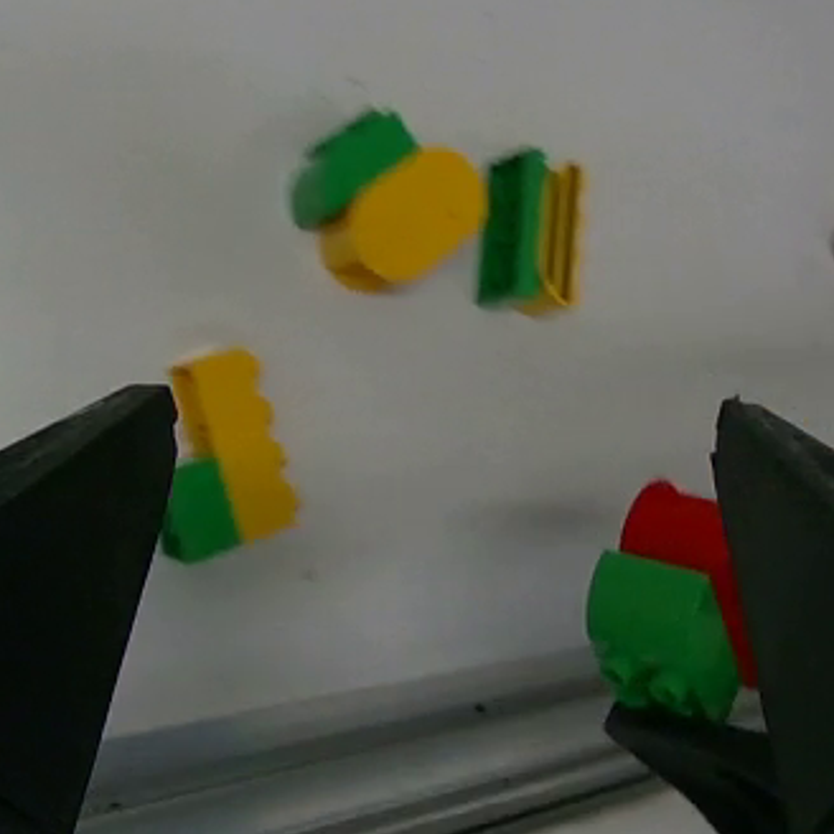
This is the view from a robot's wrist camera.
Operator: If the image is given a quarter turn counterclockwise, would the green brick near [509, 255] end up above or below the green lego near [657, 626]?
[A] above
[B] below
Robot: B
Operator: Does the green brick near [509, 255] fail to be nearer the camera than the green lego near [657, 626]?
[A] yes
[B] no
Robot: A
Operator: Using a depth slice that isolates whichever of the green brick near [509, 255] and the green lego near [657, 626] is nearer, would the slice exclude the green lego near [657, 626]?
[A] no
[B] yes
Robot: A
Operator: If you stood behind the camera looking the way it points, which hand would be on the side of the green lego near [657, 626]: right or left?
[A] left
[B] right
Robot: B
